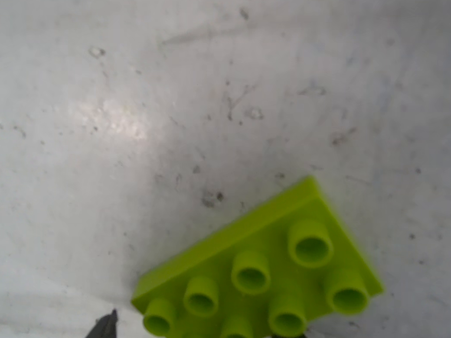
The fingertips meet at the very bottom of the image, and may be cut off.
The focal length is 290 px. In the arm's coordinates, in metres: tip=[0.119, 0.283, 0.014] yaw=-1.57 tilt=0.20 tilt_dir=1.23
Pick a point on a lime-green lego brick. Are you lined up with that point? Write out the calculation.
Lime-green lego brick: at (260, 233)
Going straight down, the gripper lands at: (201, 331)
Offset right in the image ≈ 0.016 m
Offset up in the image ≈ 0.041 m
Image right, in the arm's axes = (cos(yaw), sin(yaw)) = (cos(-1.57), sin(-1.57)) = (0.001, -1.000)
Image up, in the arm's axes = (-sin(yaw), cos(yaw)) = (1.000, 0.001)
Move = offset right · image right + offset up · image up = 0.016 · (0.001, -1.000) + 0.041 · (1.000, 0.001) = (0.041, -0.016) m
Target = tip + move = (0.119, 0.283) + (0.041, -0.016) = (0.160, 0.267) m
Distance to move = √(0.041² + (-0.016)²) = 0.044 m
Lined up (within 0.02 m)? 0.044 ≥ 0.02, so no
